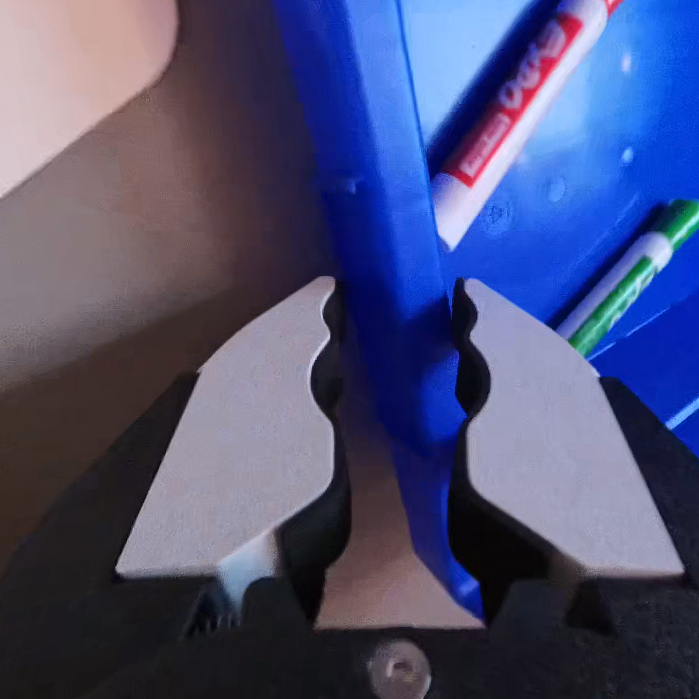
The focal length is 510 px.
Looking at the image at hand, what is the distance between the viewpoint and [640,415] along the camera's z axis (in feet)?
0.266

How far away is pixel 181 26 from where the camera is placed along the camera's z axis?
0.119 metres

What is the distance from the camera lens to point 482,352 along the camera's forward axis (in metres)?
0.098

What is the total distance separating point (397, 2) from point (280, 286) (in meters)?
0.085

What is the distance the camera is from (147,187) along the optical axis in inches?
5.09

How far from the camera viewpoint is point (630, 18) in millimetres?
174

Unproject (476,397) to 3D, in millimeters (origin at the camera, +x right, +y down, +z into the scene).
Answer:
(26, 9, 100)

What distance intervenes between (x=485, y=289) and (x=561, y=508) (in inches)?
2.40

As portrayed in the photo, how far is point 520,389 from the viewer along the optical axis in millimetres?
89

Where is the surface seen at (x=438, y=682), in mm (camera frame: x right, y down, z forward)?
(9, 32, 51)

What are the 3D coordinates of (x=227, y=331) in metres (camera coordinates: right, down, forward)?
(-0.035, -0.006, 0.153)

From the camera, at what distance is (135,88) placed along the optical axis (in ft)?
0.393

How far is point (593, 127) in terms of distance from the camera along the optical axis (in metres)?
0.187

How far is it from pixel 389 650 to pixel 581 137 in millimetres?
196

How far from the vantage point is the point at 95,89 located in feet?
0.383
